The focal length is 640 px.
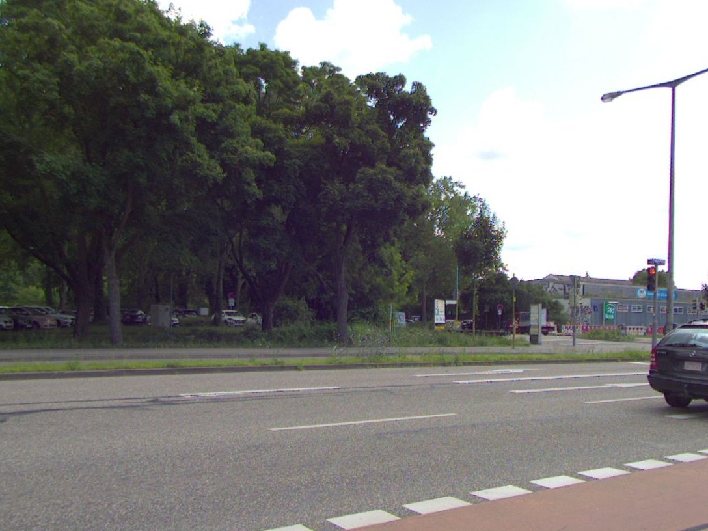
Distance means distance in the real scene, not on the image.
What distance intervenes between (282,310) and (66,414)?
132 feet

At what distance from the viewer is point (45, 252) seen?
30.3 meters

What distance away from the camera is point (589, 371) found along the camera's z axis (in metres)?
15.5

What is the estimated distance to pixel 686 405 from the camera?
412 inches

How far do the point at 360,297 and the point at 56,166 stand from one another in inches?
1362

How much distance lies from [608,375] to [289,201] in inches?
619

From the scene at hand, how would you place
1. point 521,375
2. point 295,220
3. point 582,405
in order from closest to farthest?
point 582,405 → point 521,375 → point 295,220

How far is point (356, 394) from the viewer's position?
1020 centimetres

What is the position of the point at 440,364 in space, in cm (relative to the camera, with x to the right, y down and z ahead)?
(215, 239, 1607)

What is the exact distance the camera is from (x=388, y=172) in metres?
25.8

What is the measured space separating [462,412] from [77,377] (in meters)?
6.87

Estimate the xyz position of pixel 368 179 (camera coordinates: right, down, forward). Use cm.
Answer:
(55, -329, 2613)

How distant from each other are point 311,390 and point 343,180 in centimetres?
2100

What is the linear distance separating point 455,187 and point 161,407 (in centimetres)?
7377

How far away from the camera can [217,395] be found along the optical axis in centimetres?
968

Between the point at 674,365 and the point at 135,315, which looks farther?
the point at 135,315

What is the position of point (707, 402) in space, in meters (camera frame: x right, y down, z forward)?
(5.73, 2.15, 10.61)

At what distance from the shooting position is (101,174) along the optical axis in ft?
68.3

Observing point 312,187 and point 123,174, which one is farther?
point 312,187

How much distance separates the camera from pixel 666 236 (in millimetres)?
24326

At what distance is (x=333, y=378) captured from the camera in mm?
12089

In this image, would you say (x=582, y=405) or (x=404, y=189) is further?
(x=404, y=189)

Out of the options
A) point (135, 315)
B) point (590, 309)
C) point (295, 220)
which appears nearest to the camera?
point (295, 220)
